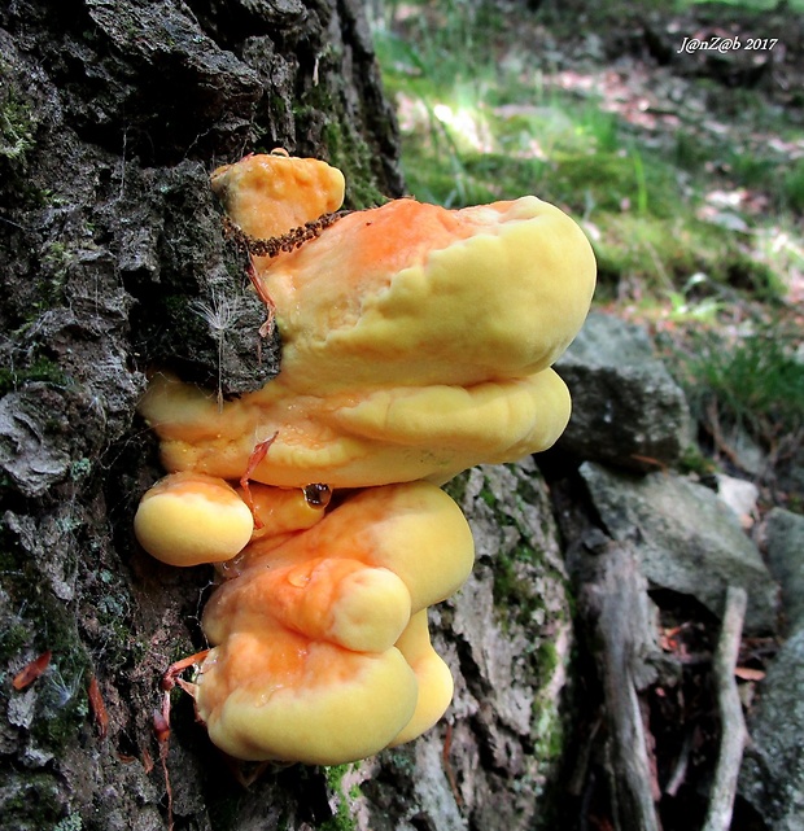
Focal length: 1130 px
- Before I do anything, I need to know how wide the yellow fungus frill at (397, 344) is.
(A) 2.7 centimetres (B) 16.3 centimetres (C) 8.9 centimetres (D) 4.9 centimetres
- (B) 16.3 centimetres
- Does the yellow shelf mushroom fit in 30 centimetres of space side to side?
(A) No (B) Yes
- (B) Yes
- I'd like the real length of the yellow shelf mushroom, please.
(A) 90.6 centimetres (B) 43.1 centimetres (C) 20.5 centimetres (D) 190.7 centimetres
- (C) 20.5 centimetres
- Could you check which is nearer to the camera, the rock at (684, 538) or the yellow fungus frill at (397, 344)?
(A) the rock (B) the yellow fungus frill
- (B) the yellow fungus frill
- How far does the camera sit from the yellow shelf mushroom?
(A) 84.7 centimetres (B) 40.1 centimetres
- (B) 40.1 centimetres
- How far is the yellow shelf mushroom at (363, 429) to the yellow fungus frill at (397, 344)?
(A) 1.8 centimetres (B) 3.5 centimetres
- (B) 3.5 centimetres
